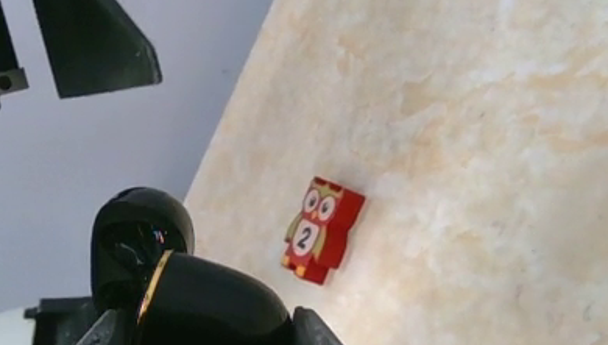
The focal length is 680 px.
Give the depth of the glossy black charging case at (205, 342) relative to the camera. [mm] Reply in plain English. I'd say 123mm.
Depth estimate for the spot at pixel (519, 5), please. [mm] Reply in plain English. Around 412mm.
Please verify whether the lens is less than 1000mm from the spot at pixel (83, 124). yes
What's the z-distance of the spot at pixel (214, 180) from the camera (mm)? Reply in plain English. Depth: 712mm.
